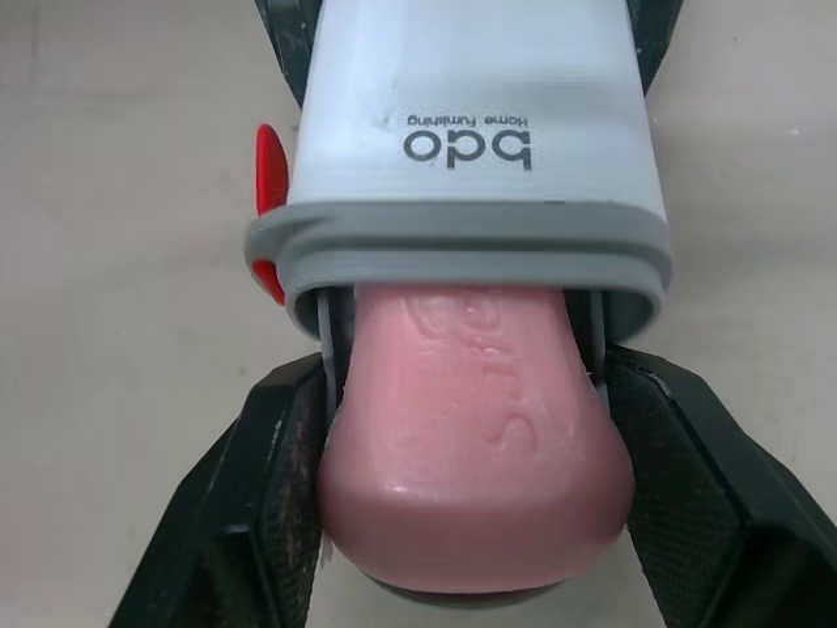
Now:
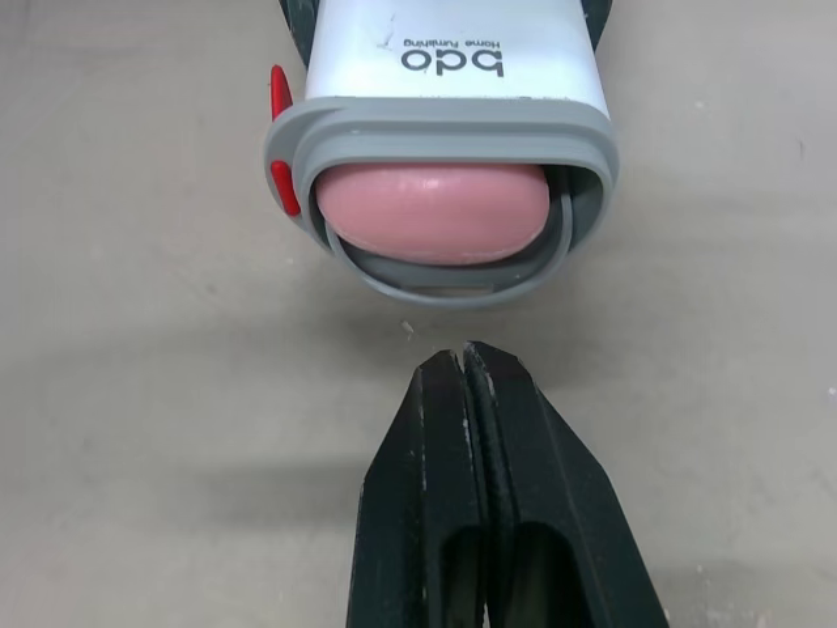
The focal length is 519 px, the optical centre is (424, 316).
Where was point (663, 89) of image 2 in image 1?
[750, 91]
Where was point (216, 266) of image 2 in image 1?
[242, 323]
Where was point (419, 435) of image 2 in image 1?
on the gripper
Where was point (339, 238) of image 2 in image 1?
moved
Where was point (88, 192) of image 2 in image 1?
[110, 241]
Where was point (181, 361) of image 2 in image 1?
[211, 429]
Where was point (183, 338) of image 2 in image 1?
[213, 404]
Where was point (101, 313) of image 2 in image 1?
[131, 376]
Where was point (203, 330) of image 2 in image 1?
[232, 395]
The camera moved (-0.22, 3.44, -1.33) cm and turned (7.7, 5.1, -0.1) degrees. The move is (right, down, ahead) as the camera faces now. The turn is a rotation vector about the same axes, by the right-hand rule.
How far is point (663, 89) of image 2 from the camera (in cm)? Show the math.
In image 1: (750, 91)
Lens distortion: small
Without the rotation = (750, 91) rotated by (-7.7, -5.1, 0.1) degrees = (676, 179)
Disparity in y = 179 - 89 = 90 px
Pixels from centre = 179 - 316 = -137 px
Depth = (focal length * move down - pixels from centre * move ahead) / disparity = (519 * 3.44 - (-137) * (-1.33)) / 90 = (1785.36 - 182.21) / 90 = 1603.15 / 90 = 17.8 cm
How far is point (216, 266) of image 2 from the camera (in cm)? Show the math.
In image 1: (242, 323)
Lens distortion: small
Without the rotation = (242, 323) rotated by (-7.7, -5.1, 0.1) degrees = (186, 395)
Disparity in y = 395 - 266 = 129 px
Pixels from centre = 395 - 316 = 79 px
Depth = (focal length * move down - pixels from centre * move ahead) / disparity = (519 * 3.44 - 79 * (-1.33)) / 129 = (1785.36 - (-105.07)) / 129 = 1890.43 / 129 = 14.7 cm
